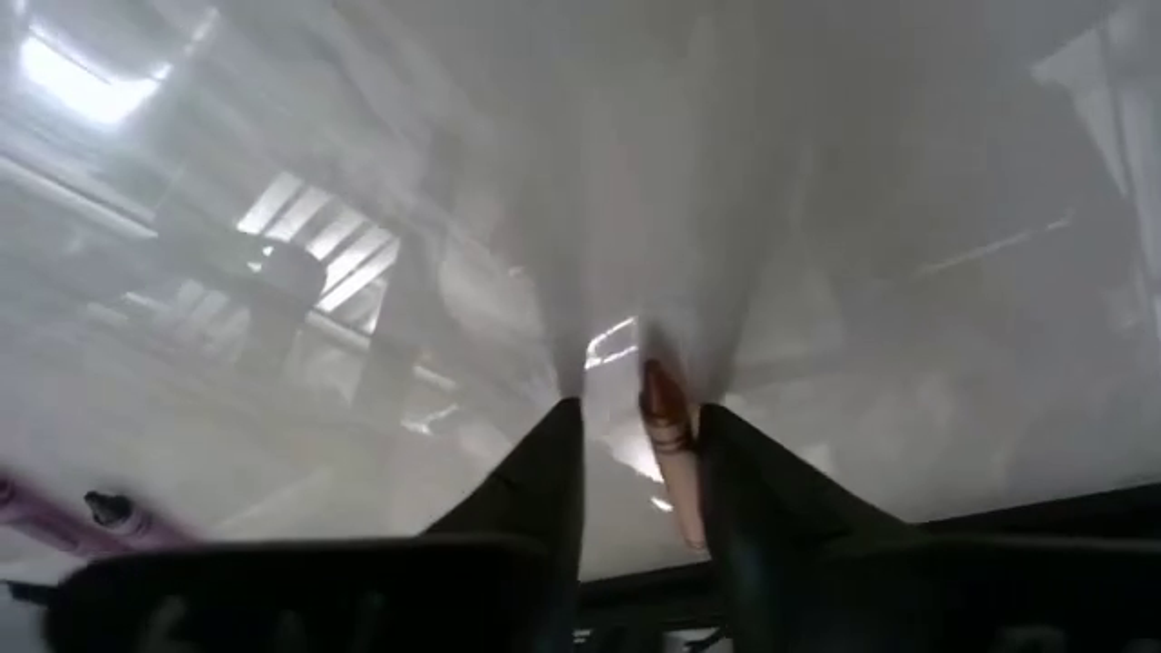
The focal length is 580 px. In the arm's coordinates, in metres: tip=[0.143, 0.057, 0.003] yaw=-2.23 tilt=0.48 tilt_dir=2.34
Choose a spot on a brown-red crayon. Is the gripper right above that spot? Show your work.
Brown-red crayon: pixel (666, 436)
Spot straight below the gripper: (644, 408)
Offset right in the image: about 0.003 m
Offset up in the image: about -0.001 m
Image right, in the arm's axes = (cos(yaw), sin(yaw)) = (cos(-2.23), sin(-2.23)) = (-0.612, -0.790)
Image up, in the arm's axes = (-sin(yaw), cos(yaw)) = (0.790, -0.612)
Move = offset right * image right + offset up * image up = 0.003 * (-0.612, -0.790) + (-0.001) * (0.790, -0.612) = (-0.003, -0.002) m
Target = tip + move = (0.143, 0.057) + (-0.003, -0.002) = (0.140, 0.055) m
Distance to move = sqrt((-0.003)^2 + (-0.002)^2) = 0.004 m
Lined up (within 0.02 m)? 0.004 < 0.02, so yes
